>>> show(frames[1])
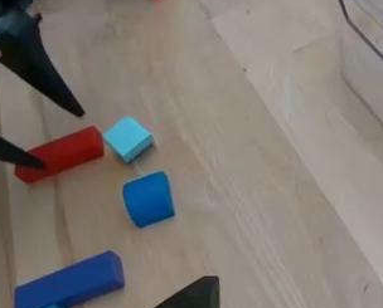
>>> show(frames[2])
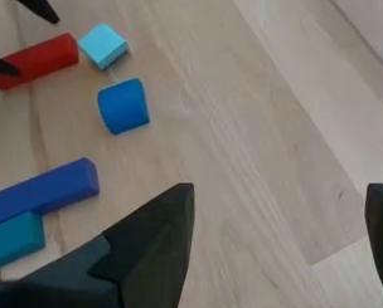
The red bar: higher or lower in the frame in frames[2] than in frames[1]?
higher
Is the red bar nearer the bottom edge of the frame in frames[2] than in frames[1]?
no
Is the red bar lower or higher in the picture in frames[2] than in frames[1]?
higher
